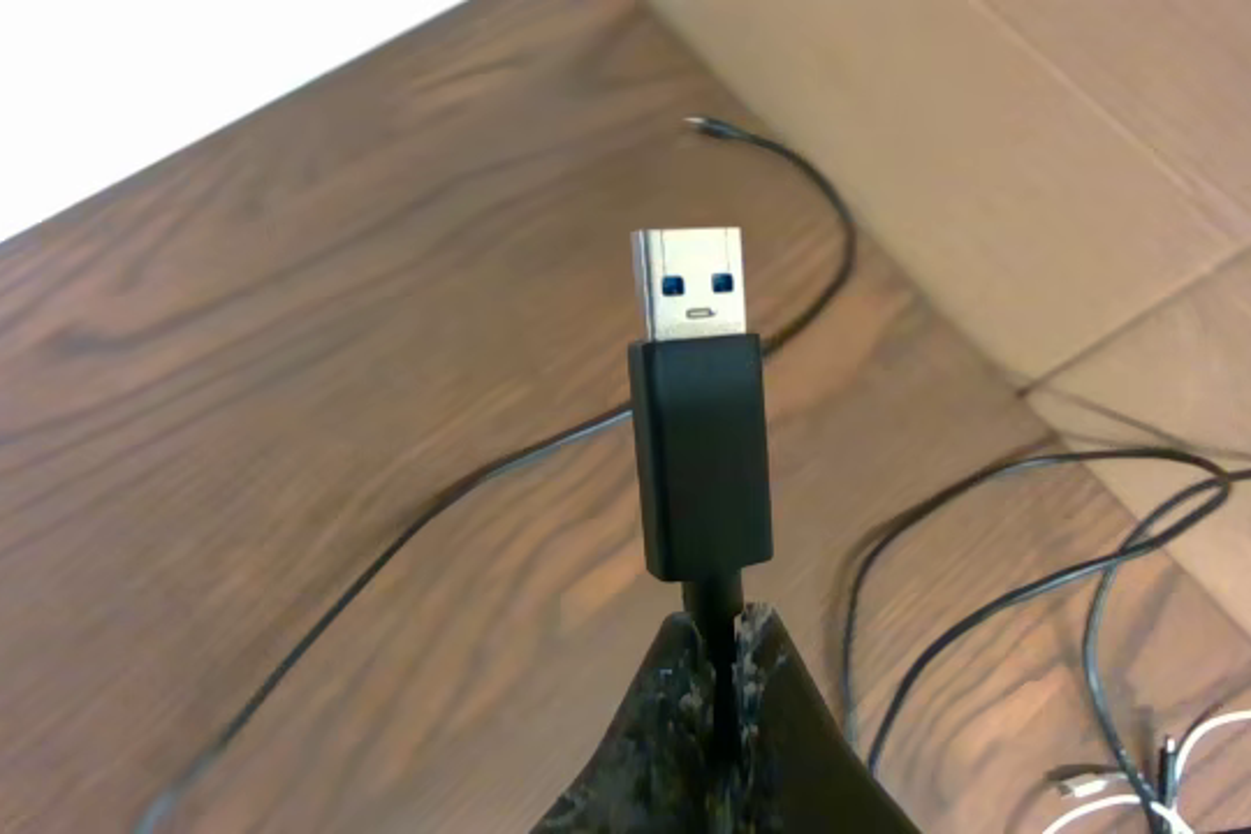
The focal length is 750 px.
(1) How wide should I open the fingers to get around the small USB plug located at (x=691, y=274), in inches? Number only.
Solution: 0.5
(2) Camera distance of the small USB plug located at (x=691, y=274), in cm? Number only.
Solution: 9.0
